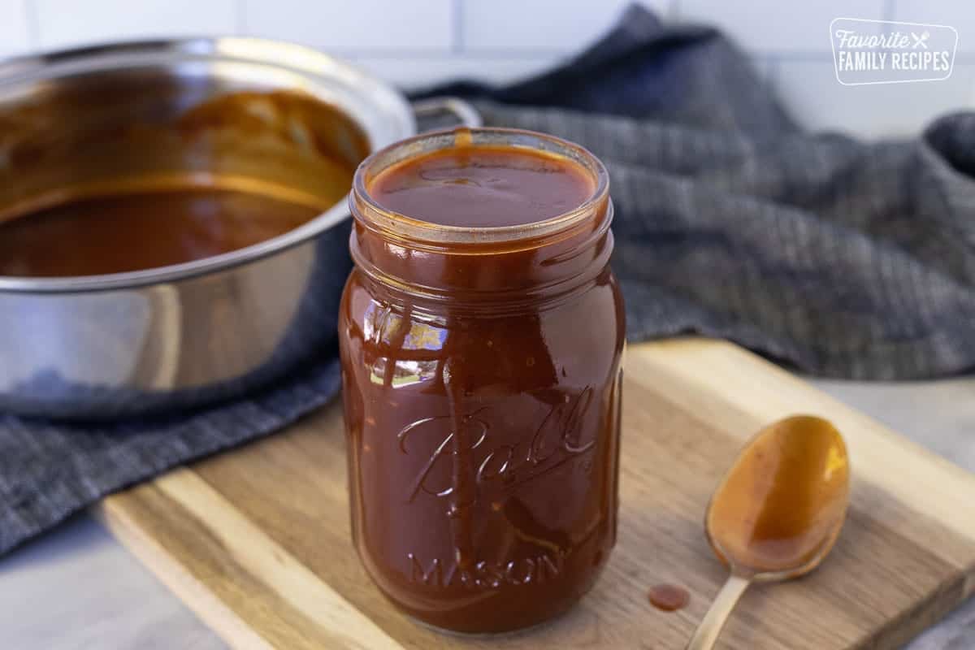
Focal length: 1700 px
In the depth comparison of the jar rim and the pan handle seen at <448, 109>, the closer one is the jar rim.
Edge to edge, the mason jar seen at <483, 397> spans 7 cm.
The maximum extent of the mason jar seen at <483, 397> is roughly 14 cm.
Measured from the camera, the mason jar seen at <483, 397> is 46 cm away.
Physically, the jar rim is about 7 cm in length.
